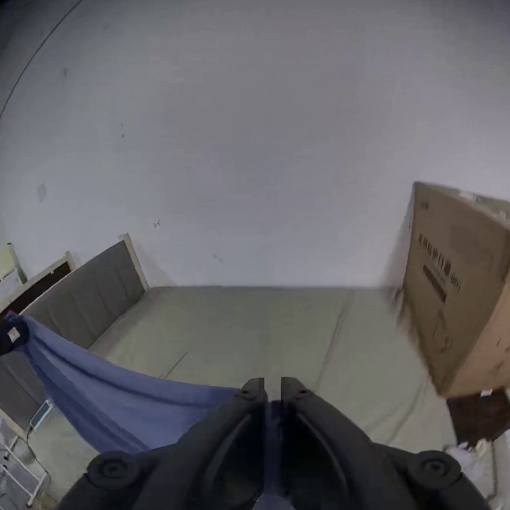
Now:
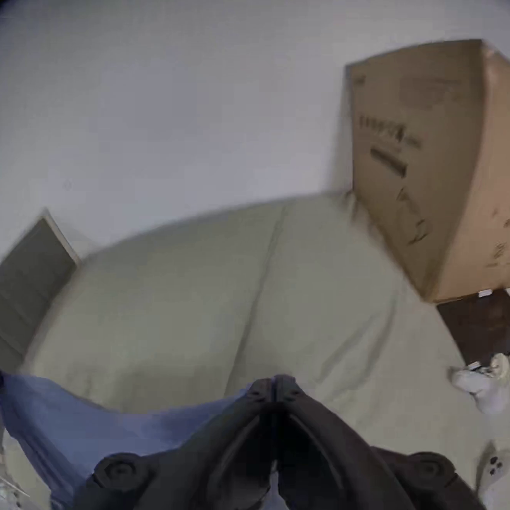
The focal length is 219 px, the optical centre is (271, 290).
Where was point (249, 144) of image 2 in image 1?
[328, 239]
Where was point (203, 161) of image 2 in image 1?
[288, 244]
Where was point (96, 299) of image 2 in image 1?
[174, 336]
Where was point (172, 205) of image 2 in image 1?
[252, 271]
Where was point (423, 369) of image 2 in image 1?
[427, 441]
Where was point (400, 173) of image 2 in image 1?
[441, 298]
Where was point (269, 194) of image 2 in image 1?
[335, 281]
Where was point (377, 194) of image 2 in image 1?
[422, 303]
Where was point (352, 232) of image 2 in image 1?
[397, 331]
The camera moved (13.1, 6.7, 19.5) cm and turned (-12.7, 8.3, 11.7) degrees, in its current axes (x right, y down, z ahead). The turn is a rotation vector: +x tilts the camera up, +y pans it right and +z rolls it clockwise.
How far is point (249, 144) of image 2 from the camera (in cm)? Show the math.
In image 1: (328, 239)
Lens distortion: too large to triangulate
Depth ~ 68.0 cm
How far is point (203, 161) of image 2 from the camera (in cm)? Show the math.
In image 1: (288, 244)
Lens distortion: too large to triangulate
Depth ~ 71.7 cm
